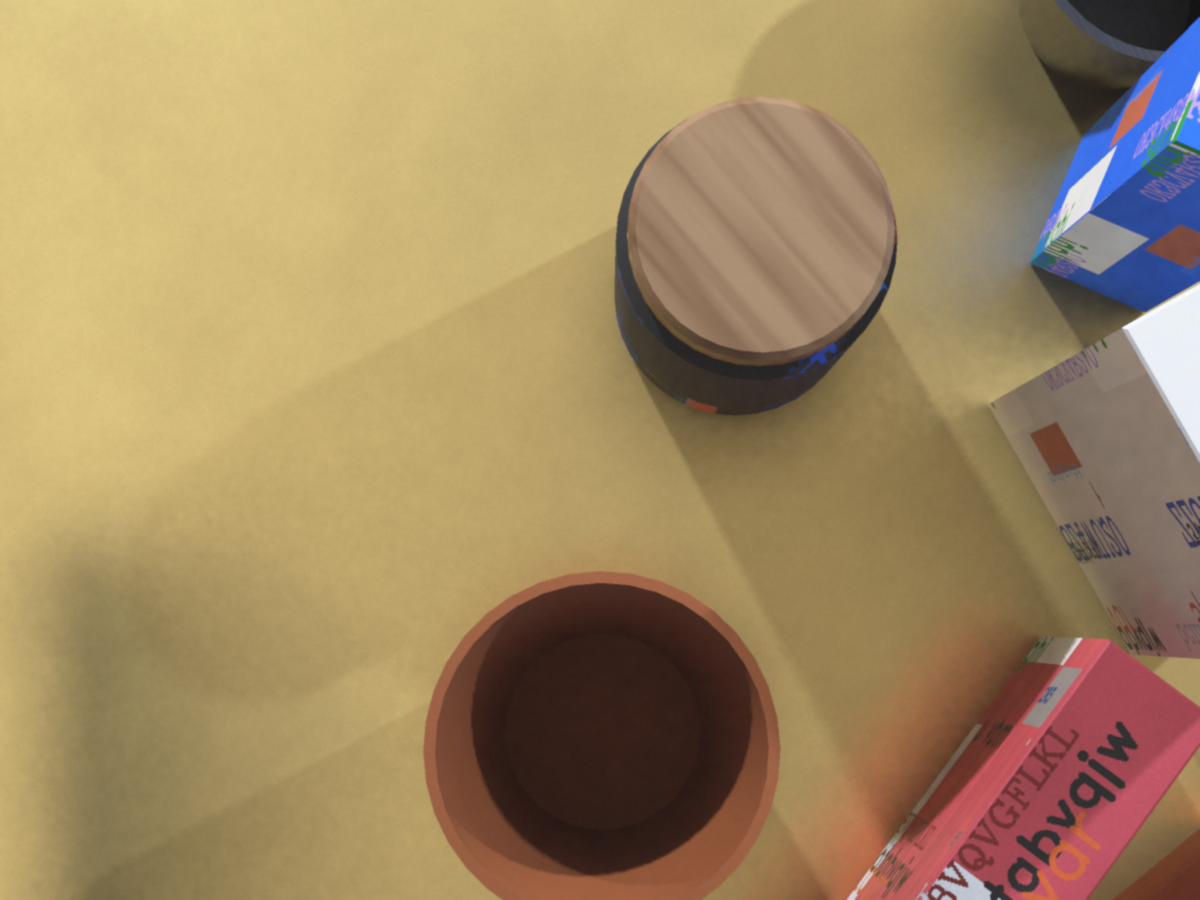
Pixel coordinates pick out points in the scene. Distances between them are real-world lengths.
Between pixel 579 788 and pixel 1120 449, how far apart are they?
20.5cm

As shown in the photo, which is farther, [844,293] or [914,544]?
[914,544]

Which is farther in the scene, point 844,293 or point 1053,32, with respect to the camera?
point 1053,32

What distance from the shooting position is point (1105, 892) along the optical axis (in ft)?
2.33

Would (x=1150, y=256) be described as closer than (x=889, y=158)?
Yes

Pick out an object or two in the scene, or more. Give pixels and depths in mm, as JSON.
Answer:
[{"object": "cup", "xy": [601, 744], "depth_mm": 710}]

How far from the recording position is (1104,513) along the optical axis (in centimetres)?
64.8

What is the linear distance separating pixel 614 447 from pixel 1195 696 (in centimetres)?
19.0

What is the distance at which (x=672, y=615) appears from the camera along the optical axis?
25.08 inches

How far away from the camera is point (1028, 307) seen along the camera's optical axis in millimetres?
723

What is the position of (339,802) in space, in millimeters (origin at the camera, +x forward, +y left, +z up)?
(713, 78, -106)

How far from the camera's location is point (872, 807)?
28.04 inches

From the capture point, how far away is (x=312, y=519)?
2.359 feet

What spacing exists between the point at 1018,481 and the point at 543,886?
199 millimetres

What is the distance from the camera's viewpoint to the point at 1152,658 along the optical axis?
28.16 inches

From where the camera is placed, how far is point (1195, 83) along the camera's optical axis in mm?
544

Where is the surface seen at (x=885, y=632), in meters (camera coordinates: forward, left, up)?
(0.716, -0.086, -0.055)

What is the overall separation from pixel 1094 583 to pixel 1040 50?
0.529ft
